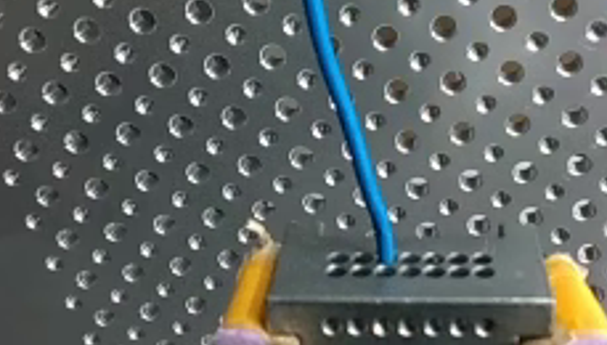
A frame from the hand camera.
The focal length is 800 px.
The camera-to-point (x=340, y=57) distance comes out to two hundred seventy-five millimetres.
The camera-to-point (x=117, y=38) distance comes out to two hundred eighty-four millimetres.
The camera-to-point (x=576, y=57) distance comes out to two hundred sixty-nine millimetres.
